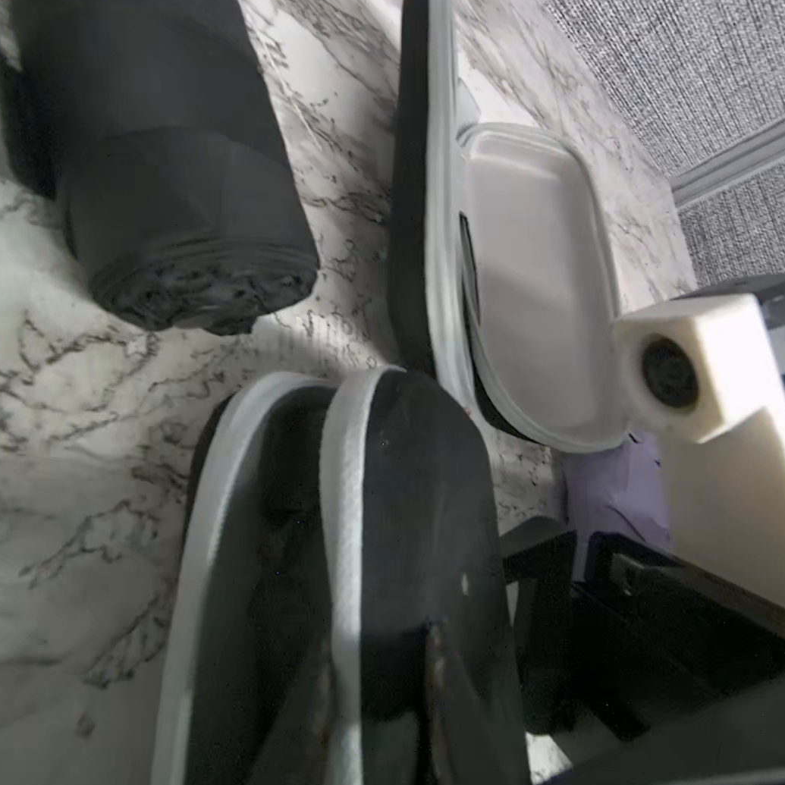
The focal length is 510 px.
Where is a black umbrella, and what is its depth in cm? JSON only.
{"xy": [160, 134], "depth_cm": 10.4}
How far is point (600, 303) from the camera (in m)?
0.277
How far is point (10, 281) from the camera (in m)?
0.109
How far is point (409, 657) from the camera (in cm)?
8.6
